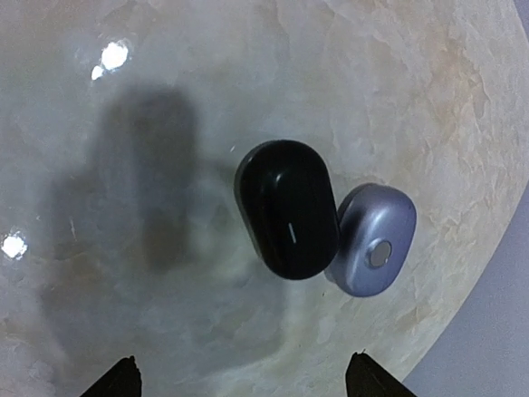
Would the closed lavender case at [373, 240] remain out ahead of the end effector after it moves 1.3 inches forward? True or false?
True.
How far must I translate sideways so my jaws align with the closed lavender case at [373, 240]?
Right 2.6 inches.
What distance is the closed black charging case at [289, 220] from the robot's fingertips?
Approx. 2.4 inches.
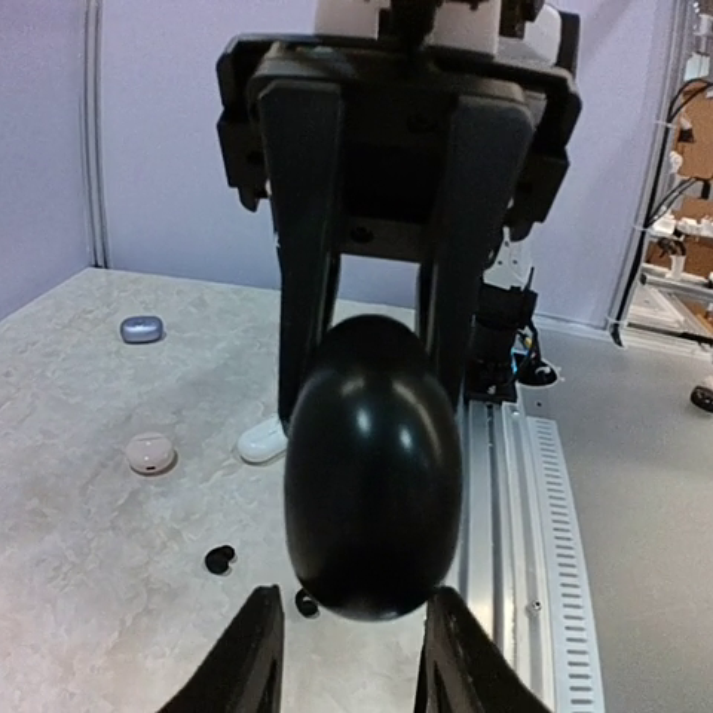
What distance is the black charging case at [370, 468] from the robot's fingertips?
Approx. 2.0 inches.
